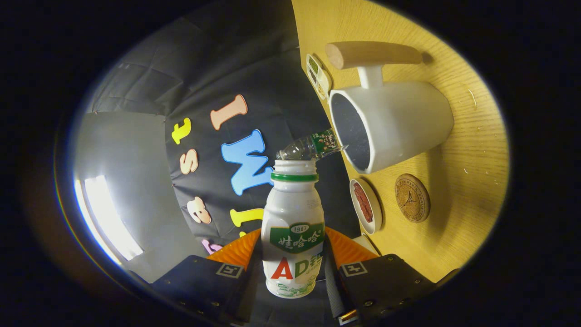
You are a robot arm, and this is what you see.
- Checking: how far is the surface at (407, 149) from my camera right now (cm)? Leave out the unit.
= 7.5
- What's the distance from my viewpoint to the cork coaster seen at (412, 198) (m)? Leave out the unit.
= 0.155
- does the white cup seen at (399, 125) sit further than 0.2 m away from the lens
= Nope.
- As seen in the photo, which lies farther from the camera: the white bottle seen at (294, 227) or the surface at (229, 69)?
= surface at (229, 69)
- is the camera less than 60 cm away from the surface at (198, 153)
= Nope.
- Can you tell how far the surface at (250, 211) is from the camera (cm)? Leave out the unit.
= 81.5
